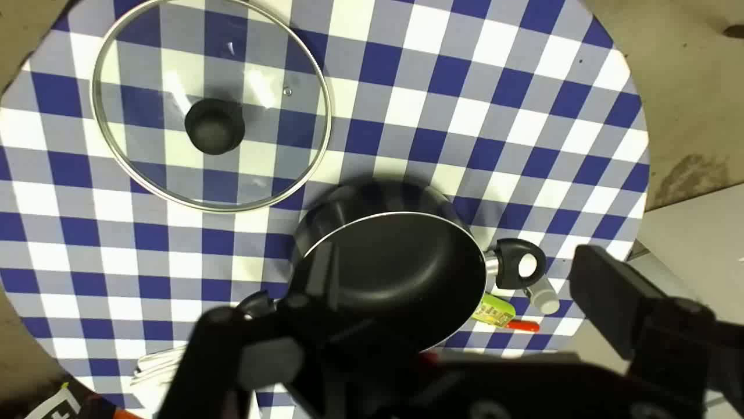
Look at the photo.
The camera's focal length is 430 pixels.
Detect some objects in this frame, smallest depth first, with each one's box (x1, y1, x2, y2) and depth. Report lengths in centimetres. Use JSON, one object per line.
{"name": "glass pot lid", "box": [91, 0, 331, 212], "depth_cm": 42.0}
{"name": "white bottle", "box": [523, 276, 560, 315], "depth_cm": 62.9}
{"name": "white cloth", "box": [129, 346, 261, 419], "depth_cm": 68.4}

